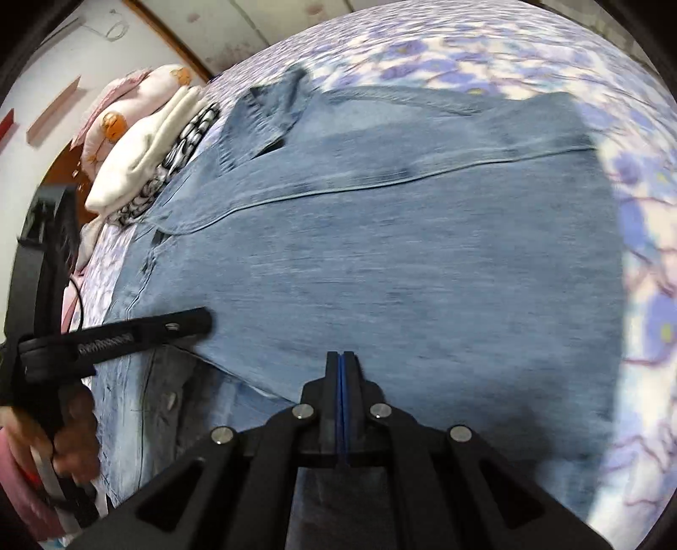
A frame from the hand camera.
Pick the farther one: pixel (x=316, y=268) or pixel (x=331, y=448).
pixel (x=316, y=268)
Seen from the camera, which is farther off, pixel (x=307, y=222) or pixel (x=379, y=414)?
pixel (x=307, y=222)
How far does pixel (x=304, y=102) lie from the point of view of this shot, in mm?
214
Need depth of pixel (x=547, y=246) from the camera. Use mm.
85
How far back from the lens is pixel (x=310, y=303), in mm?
132
